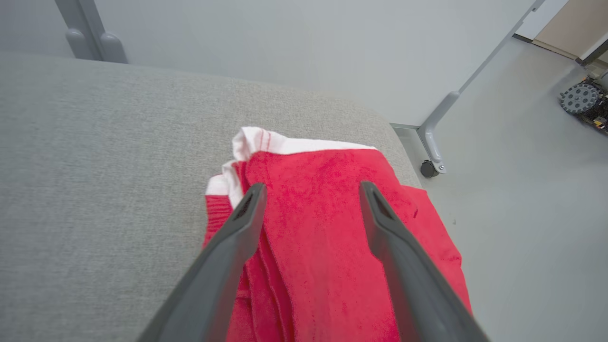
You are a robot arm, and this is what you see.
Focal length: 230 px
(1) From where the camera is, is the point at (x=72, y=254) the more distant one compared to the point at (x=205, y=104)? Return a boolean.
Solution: false
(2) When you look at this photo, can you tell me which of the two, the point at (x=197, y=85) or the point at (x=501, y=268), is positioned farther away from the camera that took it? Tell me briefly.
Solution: The point at (x=501, y=268) is deeper.
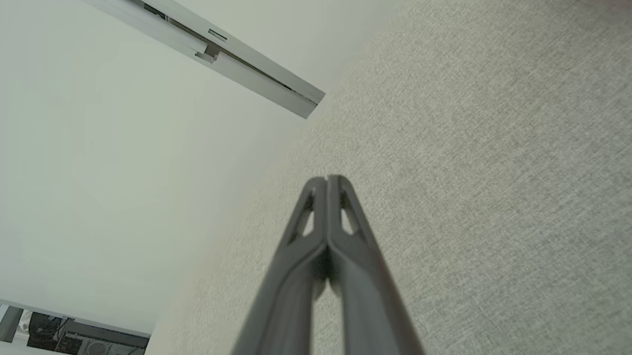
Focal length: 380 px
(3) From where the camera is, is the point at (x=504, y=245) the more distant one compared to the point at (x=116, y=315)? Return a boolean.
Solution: false
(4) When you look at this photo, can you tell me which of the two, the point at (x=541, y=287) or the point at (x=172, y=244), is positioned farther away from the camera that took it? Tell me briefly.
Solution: The point at (x=172, y=244) is deeper.
